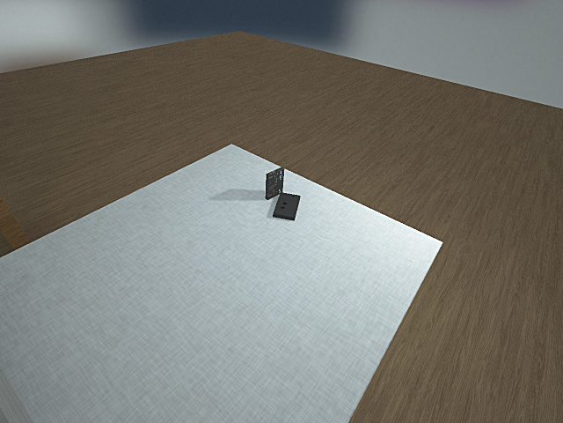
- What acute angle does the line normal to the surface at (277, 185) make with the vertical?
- 90°
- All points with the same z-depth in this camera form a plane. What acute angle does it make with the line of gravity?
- 40°
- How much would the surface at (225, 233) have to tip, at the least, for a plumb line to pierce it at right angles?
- 0°
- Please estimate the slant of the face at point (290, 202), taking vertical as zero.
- 89°
